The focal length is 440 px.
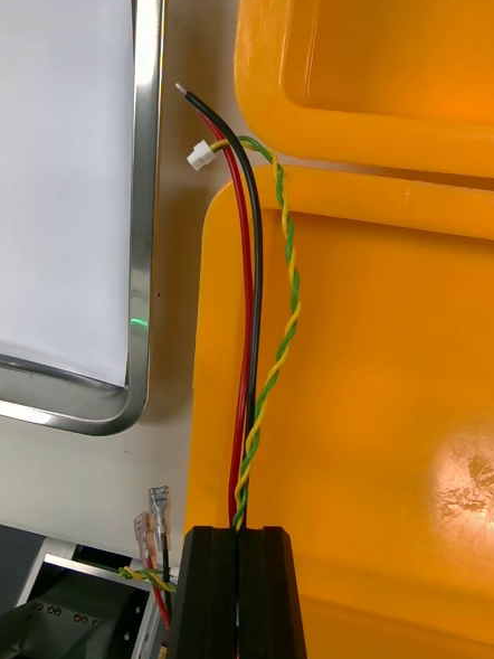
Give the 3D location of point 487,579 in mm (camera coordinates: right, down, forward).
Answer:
(151, 157, 278)

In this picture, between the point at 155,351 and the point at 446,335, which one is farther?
the point at 155,351

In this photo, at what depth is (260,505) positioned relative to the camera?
0.287m

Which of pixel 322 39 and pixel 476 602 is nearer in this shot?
pixel 322 39

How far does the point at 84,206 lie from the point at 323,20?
0.143m

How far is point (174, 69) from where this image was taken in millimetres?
203

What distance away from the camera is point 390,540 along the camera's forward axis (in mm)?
280

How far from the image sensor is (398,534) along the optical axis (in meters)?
0.277

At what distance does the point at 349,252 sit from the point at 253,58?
0.347 feet

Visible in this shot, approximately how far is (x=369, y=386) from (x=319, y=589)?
6.32 inches

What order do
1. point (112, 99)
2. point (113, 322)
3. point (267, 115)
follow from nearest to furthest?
point (267, 115) < point (112, 99) < point (113, 322)

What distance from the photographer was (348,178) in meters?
0.146

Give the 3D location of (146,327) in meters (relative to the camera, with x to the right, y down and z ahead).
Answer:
(-0.050, -0.001, 0.220)

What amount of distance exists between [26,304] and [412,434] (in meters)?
0.238

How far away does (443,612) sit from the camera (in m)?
0.293

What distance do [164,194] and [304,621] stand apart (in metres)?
0.289

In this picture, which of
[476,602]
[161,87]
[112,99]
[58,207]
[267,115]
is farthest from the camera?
[476,602]

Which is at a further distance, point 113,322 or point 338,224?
point 113,322

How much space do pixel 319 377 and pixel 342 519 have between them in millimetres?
102

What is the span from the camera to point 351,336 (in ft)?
0.770

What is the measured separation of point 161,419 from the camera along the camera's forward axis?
0.281 metres

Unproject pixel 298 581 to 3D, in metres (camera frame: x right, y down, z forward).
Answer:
(0.036, 0.174, 0.305)

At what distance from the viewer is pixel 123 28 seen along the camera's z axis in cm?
19.4
